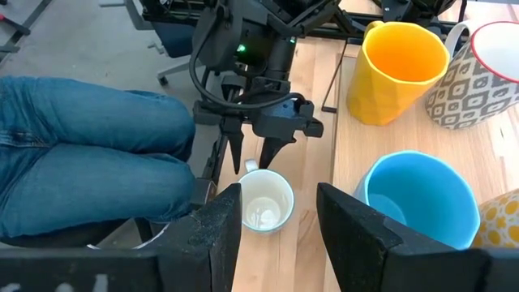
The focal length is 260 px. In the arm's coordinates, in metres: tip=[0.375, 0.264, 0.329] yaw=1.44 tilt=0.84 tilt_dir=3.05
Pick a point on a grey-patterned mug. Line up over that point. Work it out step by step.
Grey-patterned mug: pixel (474, 92)
Spot straight below the gripper: (272, 259)
Offset right in the picture ≈ 0.209 m
Offset up in the picture ≈ 0.139 m
Picture right, in the arm's axes = (cos(yaw), sin(yaw)) = (cos(1.44), sin(1.44)) = (0.130, 0.991)
Picture up, in the arm's axes = (-sin(yaw), cos(yaw)) = (-0.991, 0.130)
Move = offset right · picture right + offset up · picture up = 0.209 · (0.130, 0.991) + 0.139 · (-0.991, 0.130) = (-0.111, 0.225) m
New position = tip + move = (0.375, 0.264) + (-0.111, 0.225) = (0.264, 0.489) m
Length of the move = √((-0.111)² + 0.225²) = 0.251 m
Lined up before the move (within 0.02 m)? 0.251 ≥ 0.02, so no
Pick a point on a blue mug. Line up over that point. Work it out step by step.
Blue mug: pixel (411, 186)
Spot straight below the gripper: (272, 259)
Offset right in the picture ≈ 0.136 m
Offset up in the picture ≈ 0.050 m
Picture right, in the arm's axes = (cos(yaw), sin(yaw)) = (cos(1.44), sin(1.44)) = (0.130, 0.991)
Picture up, in the arm's axes = (-sin(yaw), cos(yaw)) = (-0.991, 0.130)
Move = offset right · picture right + offset up · picture up = 0.136 · (0.130, 0.991) + 0.050 · (-0.991, 0.130) = (-0.032, 0.141) m
New position = tip + move = (0.375, 0.264) + (-0.032, 0.141) = (0.343, 0.405) m
Length of the move = √((-0.032)² + 0.141²) = 0.145 m
Lined up before the move (within 0.02 m)? 0.145 ≥ 0.02, so no
